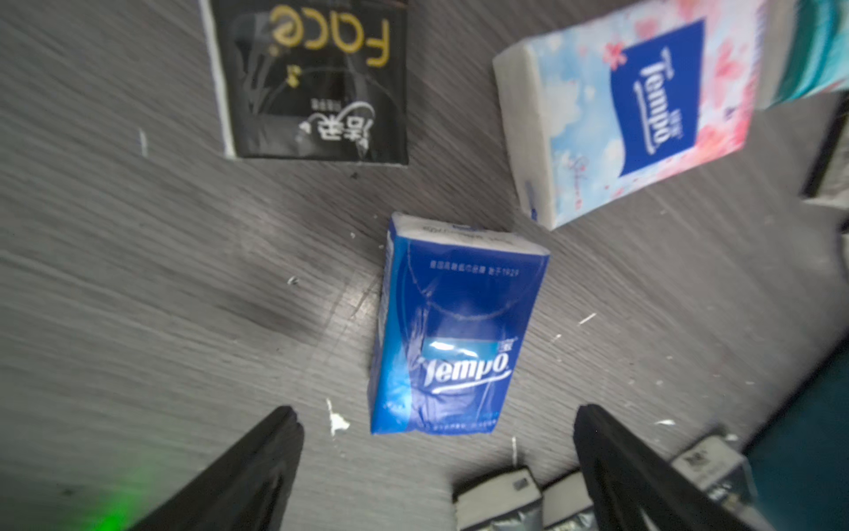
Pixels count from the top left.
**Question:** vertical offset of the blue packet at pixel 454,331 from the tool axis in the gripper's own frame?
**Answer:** 2.8 cm up.

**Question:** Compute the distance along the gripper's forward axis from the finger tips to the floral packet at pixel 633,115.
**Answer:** Roughly 3.0 cm.

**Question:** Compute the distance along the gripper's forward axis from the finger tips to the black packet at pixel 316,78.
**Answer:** Roughly 2.0 cm.

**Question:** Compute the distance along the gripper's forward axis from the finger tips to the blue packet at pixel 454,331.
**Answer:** Roughly 0.9 cm.

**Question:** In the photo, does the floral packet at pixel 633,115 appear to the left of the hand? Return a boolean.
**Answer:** False

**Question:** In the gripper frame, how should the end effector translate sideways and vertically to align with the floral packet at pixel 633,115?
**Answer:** 5.8 cm to the right, 8.3 cm up.

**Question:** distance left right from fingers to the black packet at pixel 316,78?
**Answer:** 2.8 cm to the left.

